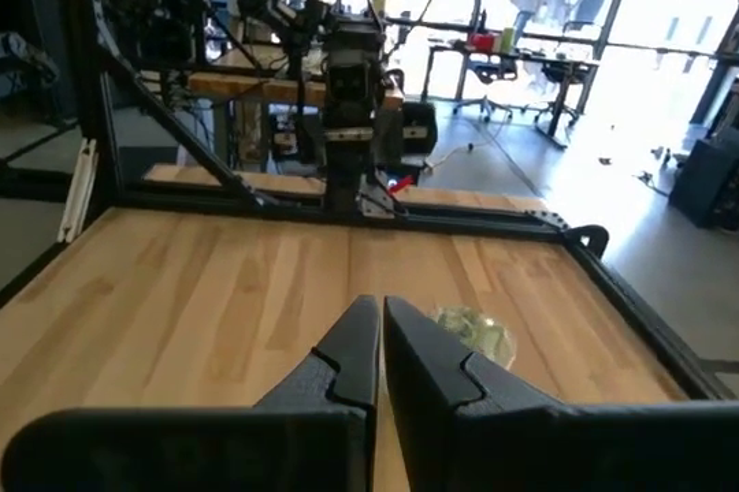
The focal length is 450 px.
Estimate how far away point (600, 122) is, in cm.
444.3
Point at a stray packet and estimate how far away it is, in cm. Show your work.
Location: (489, 339)
Opposite edges: (439, 309), (515, 352)
Size in the image = √((515 − 439)² + (352 − 309)²) = 87 px
Actual size ≈ 8.2 cm
Distance from the camera = focal length × actual size ÷ size in the image = 450 × 8.2 ÷ 87 = 42.4 cm
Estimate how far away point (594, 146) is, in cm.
411.5
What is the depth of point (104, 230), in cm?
63.2
